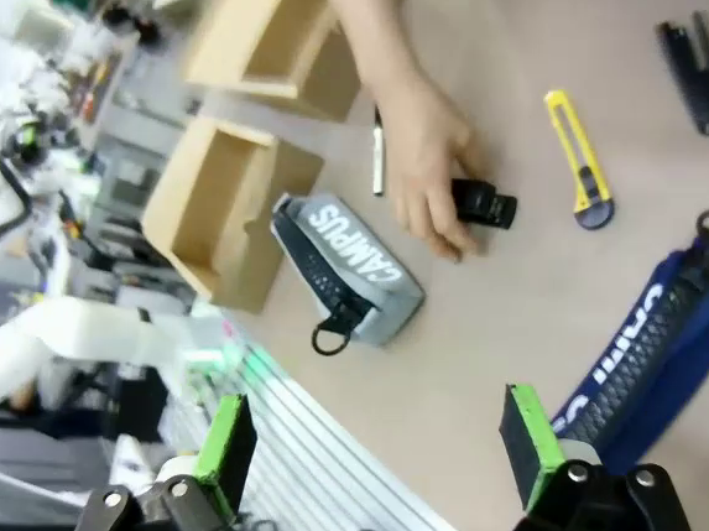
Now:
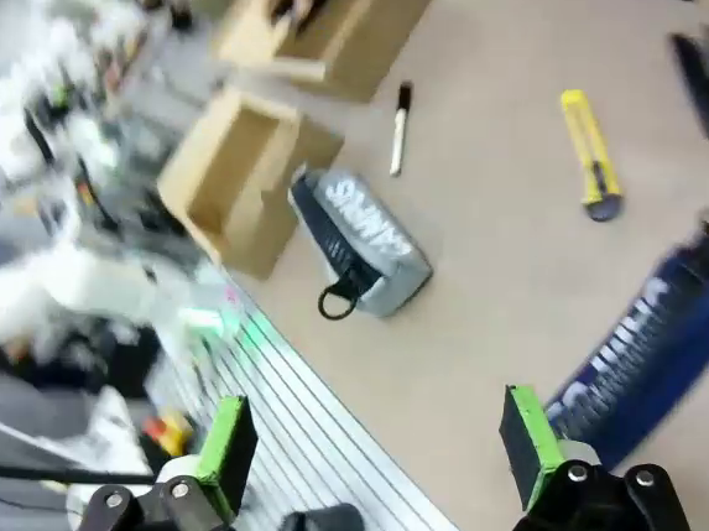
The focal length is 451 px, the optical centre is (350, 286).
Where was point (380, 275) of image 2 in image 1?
[371, 305]
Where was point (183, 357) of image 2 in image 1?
[189, 395]
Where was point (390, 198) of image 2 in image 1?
[375, 222]
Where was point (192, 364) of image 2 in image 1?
[198, 401]
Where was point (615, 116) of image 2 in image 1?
[601, 116]
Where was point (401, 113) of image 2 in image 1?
[379, 129]
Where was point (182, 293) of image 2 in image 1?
[180, 332]
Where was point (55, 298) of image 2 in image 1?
[51, 349]
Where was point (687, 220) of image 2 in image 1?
[685, 223]
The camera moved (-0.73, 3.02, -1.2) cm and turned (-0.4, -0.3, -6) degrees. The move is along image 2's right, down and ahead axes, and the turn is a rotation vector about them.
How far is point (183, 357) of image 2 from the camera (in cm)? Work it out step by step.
Same point in image 1: (189, 395)
Lens distortion: too large to triangulate
Depth by eye ≈ 91.8 cm
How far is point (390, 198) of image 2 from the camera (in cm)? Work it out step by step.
Same point in image 1: (375, 222)
Lens distortion: small
Without the rotation = (375, 222) rotated by (0.4, 0.3, 6) degrees = (384, 222)
Shift in y = 222 − 198 = 24 px
Pixels from centre = 222 − 286 = -64 px
Depth = (focal length × move down − pixels from centre × move ahead) / shift = (451 × 3.02 − (-64) × (-1.2)) / 24 = (1362.02 − 76.8) / 24 = 1285.22 / 24 = 53.6 cm
